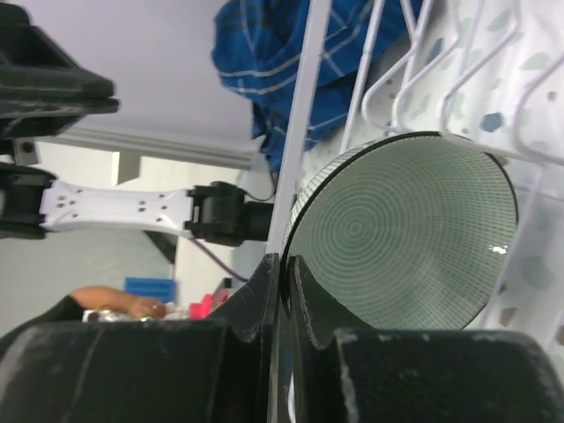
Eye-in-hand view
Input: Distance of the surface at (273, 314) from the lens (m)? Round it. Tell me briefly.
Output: 0.08 metres, roughly.
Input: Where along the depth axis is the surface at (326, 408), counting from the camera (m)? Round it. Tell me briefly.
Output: It's roughly 0.04 metres from the lens.
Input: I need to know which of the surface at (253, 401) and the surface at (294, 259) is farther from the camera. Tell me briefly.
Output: The surface at (294, 259) is deeper.
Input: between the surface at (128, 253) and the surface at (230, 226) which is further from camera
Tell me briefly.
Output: The surface at (128, 253), it's more distant.
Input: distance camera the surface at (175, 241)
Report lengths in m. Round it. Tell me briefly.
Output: It's about 2.34 metres away.
